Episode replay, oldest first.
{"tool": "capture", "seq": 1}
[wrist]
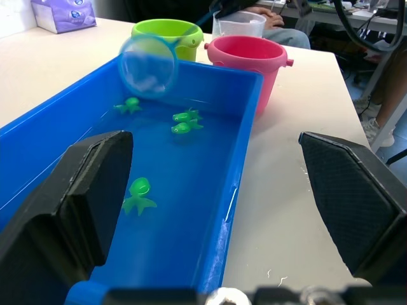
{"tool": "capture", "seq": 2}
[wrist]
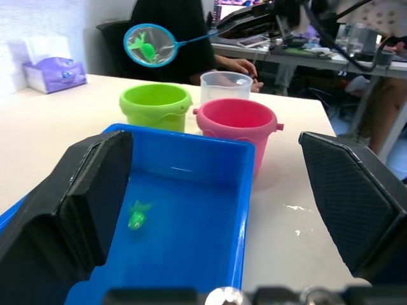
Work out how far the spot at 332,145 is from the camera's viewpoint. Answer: 7.6 cm
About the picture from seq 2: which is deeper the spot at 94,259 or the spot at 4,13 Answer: The spot at 4,13
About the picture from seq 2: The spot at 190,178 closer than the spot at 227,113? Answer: Yes
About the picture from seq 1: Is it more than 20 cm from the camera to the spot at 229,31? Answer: Yes
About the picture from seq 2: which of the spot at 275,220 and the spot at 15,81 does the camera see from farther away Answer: The spot at 15,81
